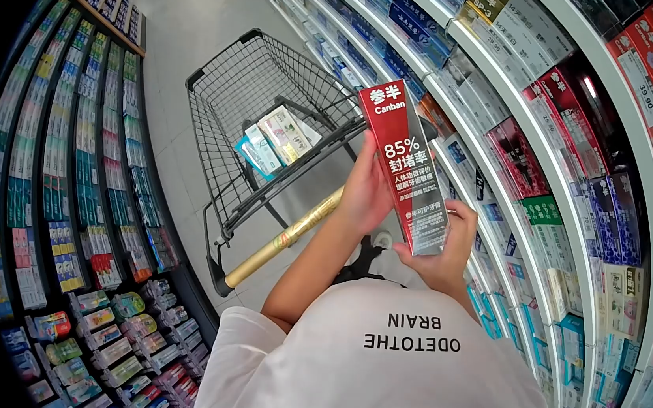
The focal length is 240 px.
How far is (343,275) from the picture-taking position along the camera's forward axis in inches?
12.91

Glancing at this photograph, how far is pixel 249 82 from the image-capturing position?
3.243 ft

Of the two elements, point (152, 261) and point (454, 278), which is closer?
point (454, 278)

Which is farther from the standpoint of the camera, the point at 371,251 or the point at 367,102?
the point at 371,251

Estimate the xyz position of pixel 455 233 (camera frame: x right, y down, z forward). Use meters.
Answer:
(0.148, 0.034, 0.249)

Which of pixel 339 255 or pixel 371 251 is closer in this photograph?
pixel 339 255

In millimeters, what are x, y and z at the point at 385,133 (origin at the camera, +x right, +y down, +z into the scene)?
(64, -77, 250)

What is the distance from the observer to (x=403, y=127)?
0.809 ft

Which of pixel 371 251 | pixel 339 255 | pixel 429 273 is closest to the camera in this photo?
pixel 429 273

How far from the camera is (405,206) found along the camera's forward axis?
0.26 meters

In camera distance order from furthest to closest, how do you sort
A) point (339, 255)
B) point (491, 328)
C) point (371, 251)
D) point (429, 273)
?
point (491, 328) > point (371, 251) > point (339, 255) > point (429, 273)

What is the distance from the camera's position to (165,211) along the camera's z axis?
1458 mm

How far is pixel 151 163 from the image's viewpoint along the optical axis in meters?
1.51

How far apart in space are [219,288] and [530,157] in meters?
0.70

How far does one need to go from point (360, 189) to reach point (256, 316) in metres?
0.19

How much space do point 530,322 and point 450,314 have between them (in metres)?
0.89

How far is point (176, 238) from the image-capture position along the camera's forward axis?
1.46 metres

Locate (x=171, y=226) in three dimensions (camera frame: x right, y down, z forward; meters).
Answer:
(-1.107, 0.159, 1.458)

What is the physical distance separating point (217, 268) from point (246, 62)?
34.79 inches

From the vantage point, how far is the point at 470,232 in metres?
0.25

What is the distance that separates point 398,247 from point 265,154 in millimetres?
742

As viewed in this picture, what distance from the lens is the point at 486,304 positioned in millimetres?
992

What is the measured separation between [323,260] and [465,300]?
0.717ft
